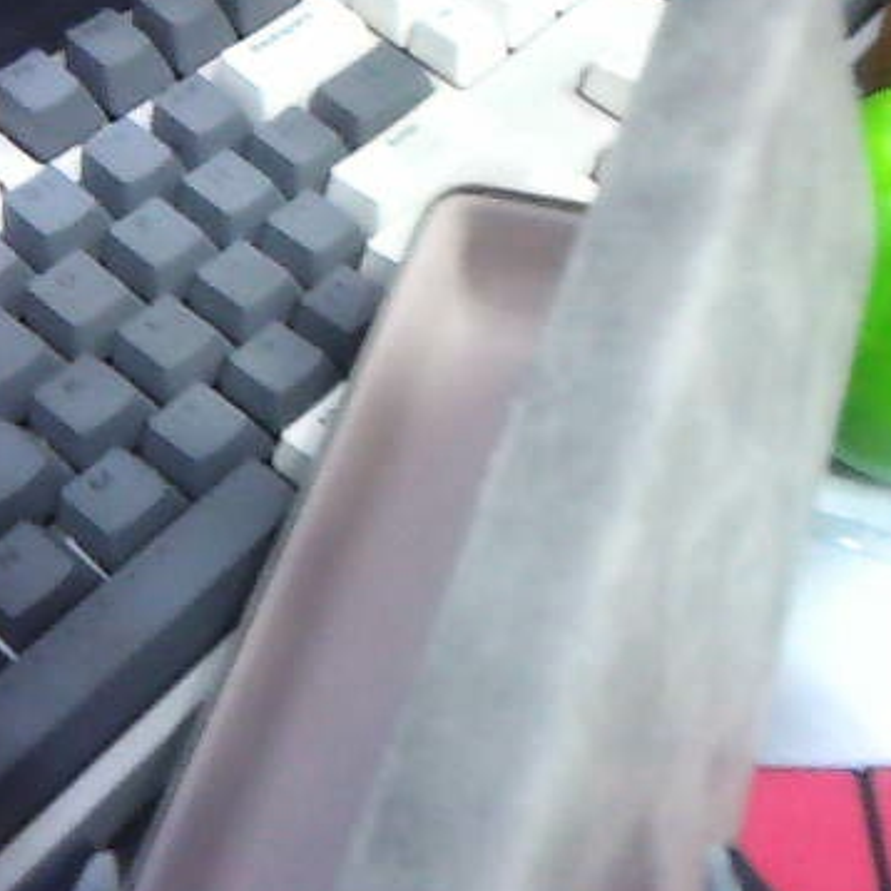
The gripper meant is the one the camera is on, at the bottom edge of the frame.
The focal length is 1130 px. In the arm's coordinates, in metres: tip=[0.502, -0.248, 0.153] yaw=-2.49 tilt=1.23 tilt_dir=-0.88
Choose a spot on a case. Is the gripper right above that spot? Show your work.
Case: at (618, 558)
Going straight down, the gripper lands at: (403, 861)
Offset right in the image ≈ 0.019 m
Offset up in the image ≈ 0.022 m
Image right, in the arm's axes = (cos(yaw), sin(yaw)) = (cos(-2.49), sin(-2.49)) = (-0.795, -0.606)
Image up, in the arm's axes = (-sin(yaw), cos(yaw)) = (0.606, -0.795)
Move = offset right × image right + offset up × image up = 0.019 × (-0.795, -0.606) + 0.022 × (0.606, -0.795) = (-0.002, -0.029) m
New position = tip + move = (0.502, -0.248) + (-0.002, -0.029) = (0.500, -0.277) m
Distance to move = √((-0.002)² + (-0.029)²) = 0.029 m
Lined up (within 0.02 m)? 0.029 ≥ 0.02, so no
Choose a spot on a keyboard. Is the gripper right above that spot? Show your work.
Keyboard: at (73, 332)
Going straight down, the gripper lands at: (403, 861)
Offset right in the image ≈ -0.078 m
Offset up in the image ≈ 0.112 m
Image right, in the arm's axes = (cos(yaw), sin(yaw)) = (cos(-2.49), sin(-2.49)) = (-0.795, -0.606)
Image up, in the arm's axes = (-sin(yaw), cos(yaw)) = (0.606, -0.795)
Move = offset right × image right + offset up × image up = -0.078 × (-0.795, -0.606) + 0.112 × (0.606, -0.795) = (0.130, -0.042) m
New position = tip + move = (0.502, -0.248) + (0.130, -0.042) = (0.632, -0.290) m
Distance to move = √(0.130² + (-0.042)²) = 0.137 m
Lined up (within 0.02 m)? 0.137 ≥ 0.02, so no
